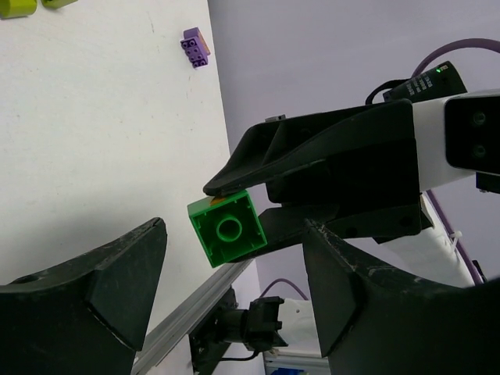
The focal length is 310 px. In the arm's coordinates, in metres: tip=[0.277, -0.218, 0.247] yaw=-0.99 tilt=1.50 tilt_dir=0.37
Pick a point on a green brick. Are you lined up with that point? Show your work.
Green brick: pixel (226, 224)
Going straight down, the gripper lands at: (215, 227)
Gap right in the picture ≈ 0.009 m
Gap up in the picture ≈ 0.004 m
Picture right, in the arm's axes = (cos(yaw), sin(yaw)) = (cos(-0.99), sin(-0.99)) = (0.549, -0.836)
Picture up, in the arm's axes = (-sin(yaw), cos(yaw)) = (0.836, 0.549)
Move = gap right × picture right + gap up × picture up = 0.009 × (0.549, -0.836) + 0.004 × (0.836, 0.549) = (0.008, -0.005) m
New position = tip + move = (0.277, -0.218) + (0.008, -0.005) = (0.285, -0.223) m
Length of the move = √(0.008² + (-0.005)²) = 0.009 m
Lined up (within 0.02 m)? 0.009 < 0.02, so yes
